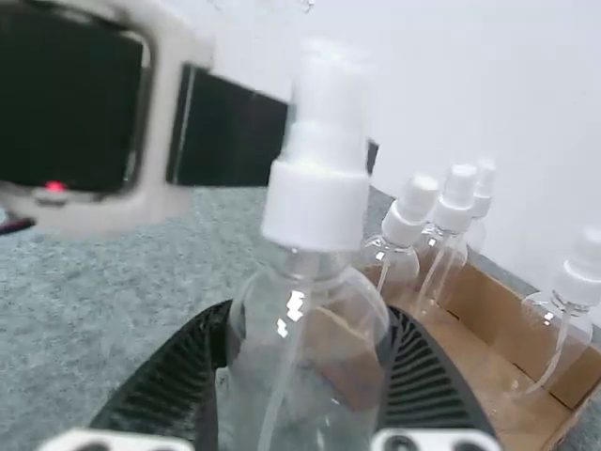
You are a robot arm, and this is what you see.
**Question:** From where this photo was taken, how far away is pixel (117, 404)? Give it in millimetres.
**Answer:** That's 79 millimetres.

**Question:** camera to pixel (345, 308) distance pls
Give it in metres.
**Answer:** 0.106 metres or so.

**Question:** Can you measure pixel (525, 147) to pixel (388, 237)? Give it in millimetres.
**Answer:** Estimated: 270 millimetres.

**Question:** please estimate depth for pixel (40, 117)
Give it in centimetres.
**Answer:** I'd estimate 7.6 centimetres.

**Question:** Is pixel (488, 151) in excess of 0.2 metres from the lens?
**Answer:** yes

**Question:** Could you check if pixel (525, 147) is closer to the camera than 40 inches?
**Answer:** yes

